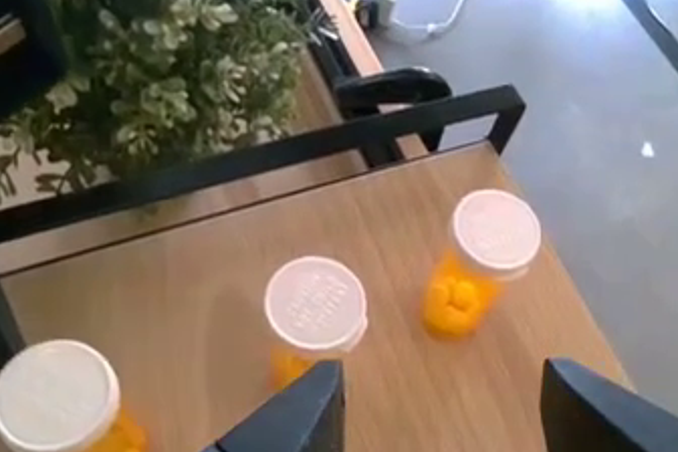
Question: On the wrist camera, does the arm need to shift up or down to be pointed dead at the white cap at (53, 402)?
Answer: down

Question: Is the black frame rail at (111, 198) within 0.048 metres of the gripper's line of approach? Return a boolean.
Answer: false

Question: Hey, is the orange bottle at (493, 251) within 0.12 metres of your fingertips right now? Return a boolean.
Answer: true

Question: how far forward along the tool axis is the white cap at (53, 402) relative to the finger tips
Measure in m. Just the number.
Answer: 0.031

